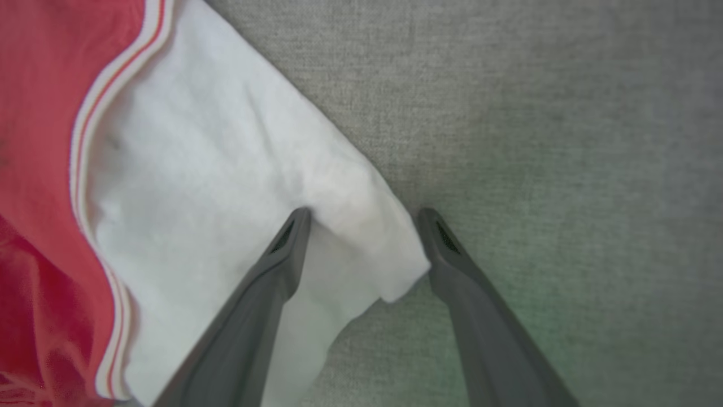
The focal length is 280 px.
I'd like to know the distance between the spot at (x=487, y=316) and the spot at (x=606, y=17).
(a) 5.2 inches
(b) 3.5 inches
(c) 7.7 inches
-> (b) 3.5 inches
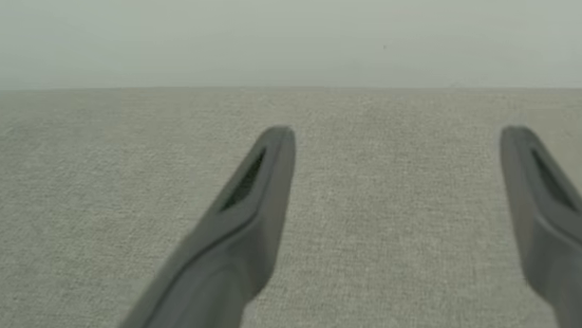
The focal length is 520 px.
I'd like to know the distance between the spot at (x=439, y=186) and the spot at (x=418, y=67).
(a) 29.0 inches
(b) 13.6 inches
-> (b) 13.6 inches
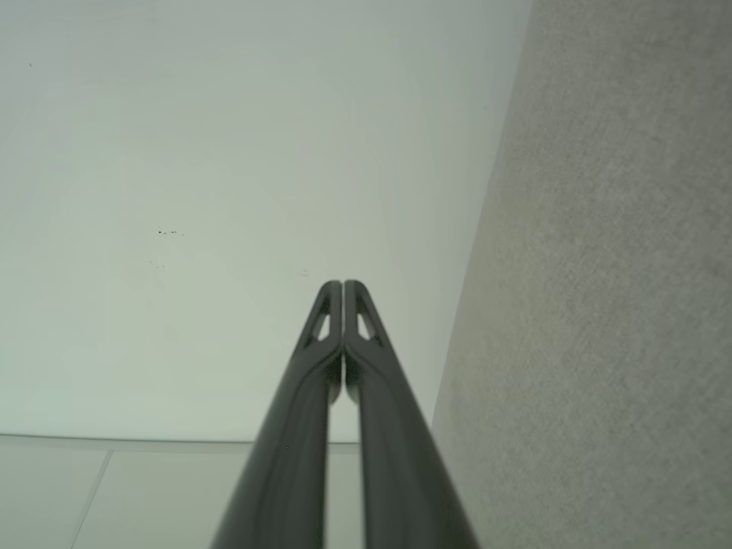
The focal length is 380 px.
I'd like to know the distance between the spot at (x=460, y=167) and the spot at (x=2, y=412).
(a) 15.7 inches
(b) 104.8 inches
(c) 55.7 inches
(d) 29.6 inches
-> (c) 55.7 inches
